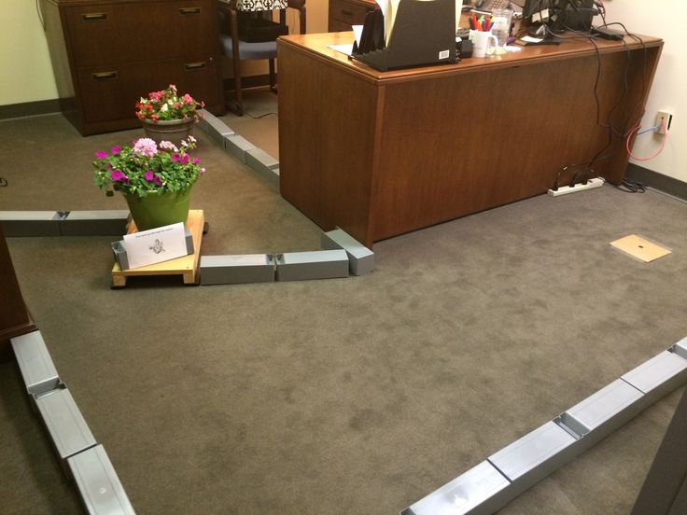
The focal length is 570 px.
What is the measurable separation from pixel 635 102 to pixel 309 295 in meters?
2.10

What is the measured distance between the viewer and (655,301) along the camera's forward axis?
2.20 m

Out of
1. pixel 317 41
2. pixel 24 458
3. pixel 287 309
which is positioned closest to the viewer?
pixel 24 458

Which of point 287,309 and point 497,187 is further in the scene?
point 497,187

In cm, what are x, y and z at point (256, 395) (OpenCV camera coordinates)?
(-26, 41, 170)

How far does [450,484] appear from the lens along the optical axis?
1365mm

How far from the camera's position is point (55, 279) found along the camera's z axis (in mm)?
2189

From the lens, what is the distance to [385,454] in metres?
1.54

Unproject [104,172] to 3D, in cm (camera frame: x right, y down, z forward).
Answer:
(-90, -32, 212)

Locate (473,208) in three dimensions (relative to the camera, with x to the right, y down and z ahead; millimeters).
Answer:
(634, -238, 2754)

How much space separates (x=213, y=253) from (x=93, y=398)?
0.86m

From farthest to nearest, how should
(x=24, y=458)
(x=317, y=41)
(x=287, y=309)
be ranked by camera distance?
(x=317, y=41)
(x=287, y=309)
(x=24, y=458)

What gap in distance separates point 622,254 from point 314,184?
1.41m

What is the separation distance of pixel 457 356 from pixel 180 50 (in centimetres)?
277

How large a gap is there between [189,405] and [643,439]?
1.31 meters

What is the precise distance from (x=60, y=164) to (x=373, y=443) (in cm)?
253

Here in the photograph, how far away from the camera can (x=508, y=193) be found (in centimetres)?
285

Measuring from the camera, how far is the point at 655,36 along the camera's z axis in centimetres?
291

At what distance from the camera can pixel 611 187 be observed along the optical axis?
10.4 ft

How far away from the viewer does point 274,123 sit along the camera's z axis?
3.87m

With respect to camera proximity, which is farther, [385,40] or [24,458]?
[385,40]

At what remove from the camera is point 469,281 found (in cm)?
228
